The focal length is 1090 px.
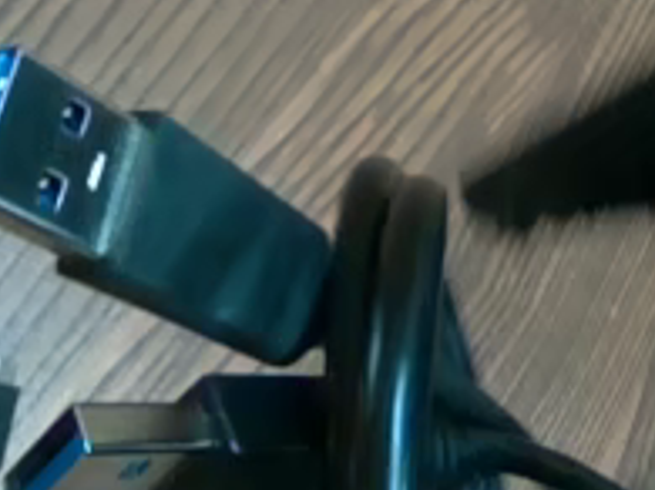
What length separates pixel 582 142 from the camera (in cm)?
13.5

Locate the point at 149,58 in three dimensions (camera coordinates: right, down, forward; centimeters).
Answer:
(-5.8, -6.2, 36.0)

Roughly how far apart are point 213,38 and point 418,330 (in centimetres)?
29.3

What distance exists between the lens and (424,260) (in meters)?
0.095

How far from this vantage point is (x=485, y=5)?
420 millimetres

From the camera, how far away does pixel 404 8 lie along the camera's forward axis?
405 millimetres

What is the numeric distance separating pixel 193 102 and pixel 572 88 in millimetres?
155

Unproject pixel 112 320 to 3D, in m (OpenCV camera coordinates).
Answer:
(-0.064, 0.022, 0.331)

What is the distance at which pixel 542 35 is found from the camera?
42.7 cm

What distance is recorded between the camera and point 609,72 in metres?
0.436

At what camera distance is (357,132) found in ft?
1.252

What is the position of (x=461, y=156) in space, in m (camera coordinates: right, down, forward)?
(0.049, -0.033, 0.396)

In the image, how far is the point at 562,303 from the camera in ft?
1.290

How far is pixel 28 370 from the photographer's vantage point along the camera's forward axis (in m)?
0.317
